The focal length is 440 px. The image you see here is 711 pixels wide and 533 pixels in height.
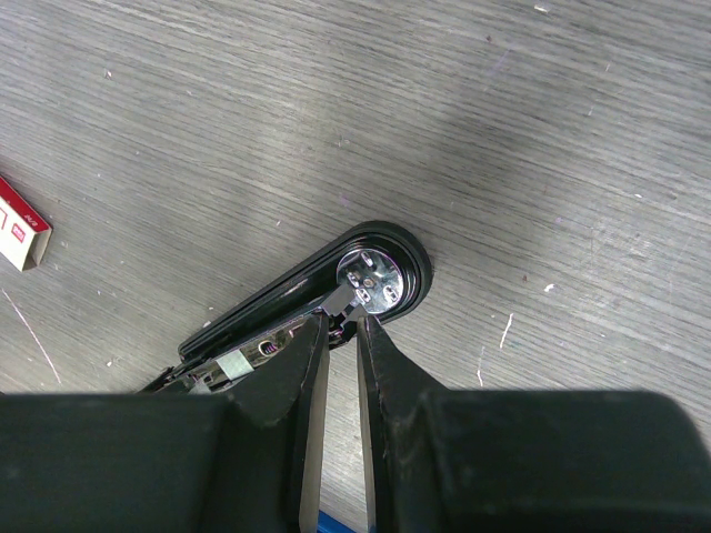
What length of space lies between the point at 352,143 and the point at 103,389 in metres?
0.264

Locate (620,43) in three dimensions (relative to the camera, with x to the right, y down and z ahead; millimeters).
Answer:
(77, -65, 123)

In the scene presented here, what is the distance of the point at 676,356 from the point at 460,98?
0.387 ft

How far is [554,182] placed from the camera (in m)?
0.144

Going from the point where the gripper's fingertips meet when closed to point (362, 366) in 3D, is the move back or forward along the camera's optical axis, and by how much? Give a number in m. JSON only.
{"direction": "back", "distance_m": 0.052}

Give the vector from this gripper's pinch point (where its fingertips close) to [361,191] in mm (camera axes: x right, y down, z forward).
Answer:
(7, -49, 23)

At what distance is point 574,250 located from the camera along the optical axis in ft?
0.495

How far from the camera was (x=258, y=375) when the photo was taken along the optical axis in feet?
0.296

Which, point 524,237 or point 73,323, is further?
point 73,323

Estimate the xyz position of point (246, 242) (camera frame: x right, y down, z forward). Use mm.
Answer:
(-49, -14, 205)

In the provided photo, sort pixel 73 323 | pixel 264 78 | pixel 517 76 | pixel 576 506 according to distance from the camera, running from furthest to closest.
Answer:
1. pixel 73 323
2. pixel 264 78
3. pixel 517 76
4. pixel 576 506

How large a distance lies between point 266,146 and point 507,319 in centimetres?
12.0

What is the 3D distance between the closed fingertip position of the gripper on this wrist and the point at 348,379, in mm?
75

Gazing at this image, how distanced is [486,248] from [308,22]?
10.3cm

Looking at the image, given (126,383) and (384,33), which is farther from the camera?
(126,383)

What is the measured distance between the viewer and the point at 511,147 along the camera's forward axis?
0.476ft

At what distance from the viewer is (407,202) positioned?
16.7 centimetres

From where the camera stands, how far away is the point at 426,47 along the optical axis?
0.467 feet

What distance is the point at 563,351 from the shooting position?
16.7cm

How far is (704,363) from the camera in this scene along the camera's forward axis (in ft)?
0.491

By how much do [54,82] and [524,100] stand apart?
0.704 ft

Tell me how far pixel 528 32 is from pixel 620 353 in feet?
0.380

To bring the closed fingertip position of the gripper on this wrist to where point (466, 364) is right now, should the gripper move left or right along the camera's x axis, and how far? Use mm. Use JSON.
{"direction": "right", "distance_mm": 52}

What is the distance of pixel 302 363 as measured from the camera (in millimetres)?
98

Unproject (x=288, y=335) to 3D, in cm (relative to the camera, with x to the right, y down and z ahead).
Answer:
(-2.3, 2.4, 16.5)

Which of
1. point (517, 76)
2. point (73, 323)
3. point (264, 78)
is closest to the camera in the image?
point (517, 76)

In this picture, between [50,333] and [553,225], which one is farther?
[50,333]
